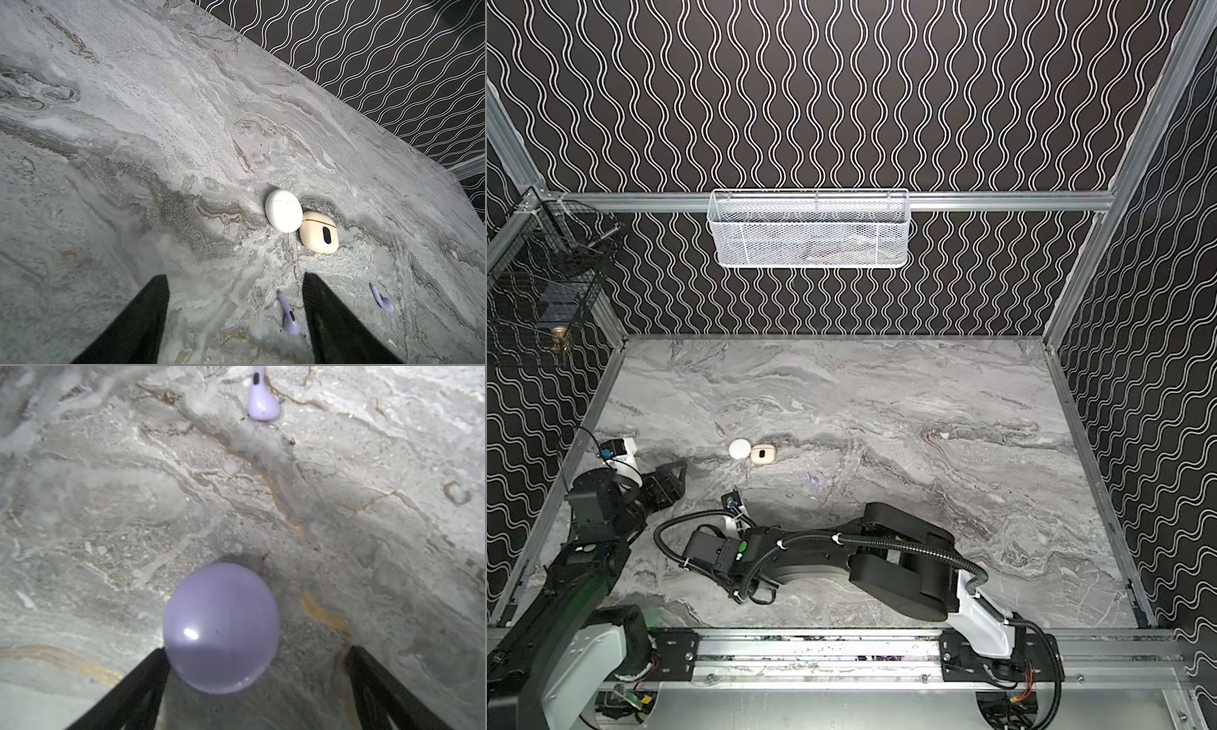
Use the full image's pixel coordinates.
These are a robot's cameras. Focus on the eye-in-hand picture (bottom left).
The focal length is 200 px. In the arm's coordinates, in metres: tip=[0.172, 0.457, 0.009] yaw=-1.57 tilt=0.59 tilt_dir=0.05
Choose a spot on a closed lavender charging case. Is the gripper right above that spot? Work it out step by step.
Closed lavender charging case: at (222, 628)
Where the gripper would land: (256, 659)
Error right in the picture ≈ -0.013 m
Error up in the picture ≈ 0.017 m
Picture right, in the arm's axes = (cos(yaw), sin(yaw)) = (cos(-1.57), sin(-1.57)) = (0.001, -1.000)
Picture up, in the arm's axes = (-sin(yaw), cos(yaw)) = (1.000, 0.001)
Move = error right × picture right + error up × picture up = -0.013 × (0.001, -1.000) + 0.017 × (1.000, 0.001) = (0.017, 0.013) m
Goal = tip + move = (0.172, 0.457) + (0.017, 0.013) = (0.189, 0.470) m
Length of the move = √(0.017² + 0.013²) = 0.021 m
Lined up (within 0.02 m)? 0.021 ≥ 0.02, so no
